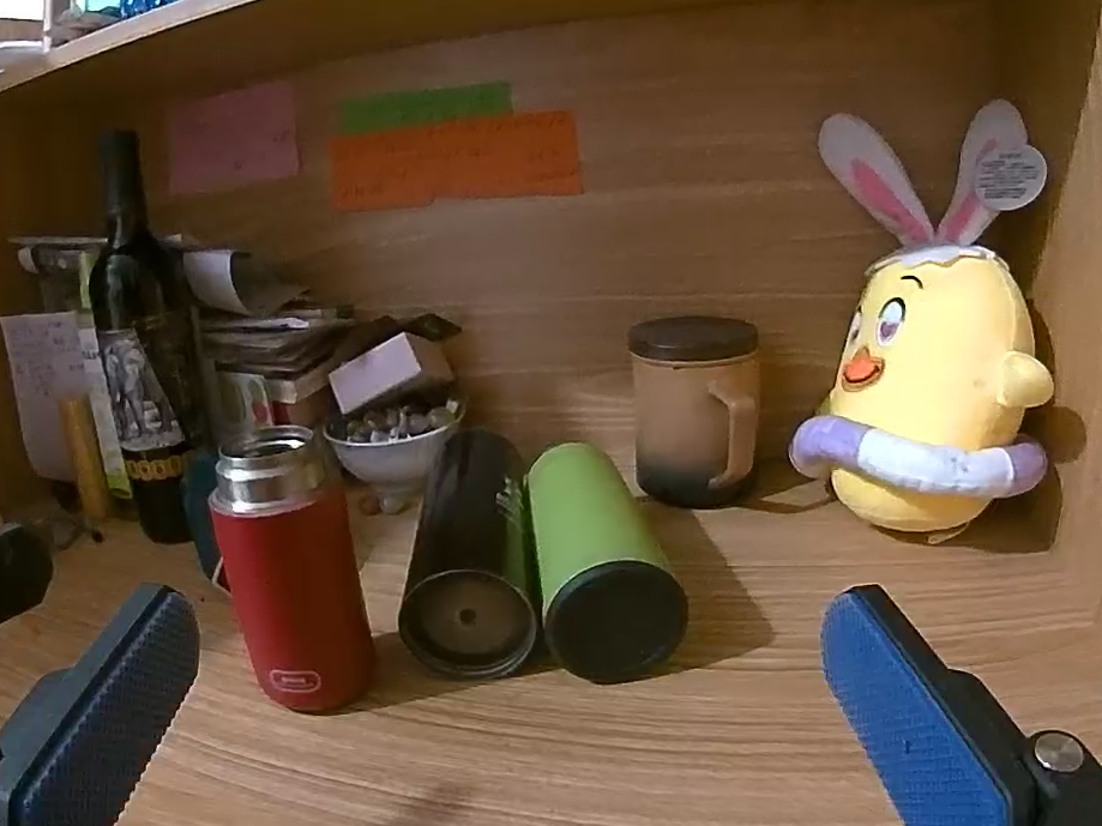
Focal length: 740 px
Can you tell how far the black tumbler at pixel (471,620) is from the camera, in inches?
13.4 inches

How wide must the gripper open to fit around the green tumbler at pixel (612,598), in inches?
2.3 inches

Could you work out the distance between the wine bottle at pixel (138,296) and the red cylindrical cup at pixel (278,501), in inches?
9.9 inches

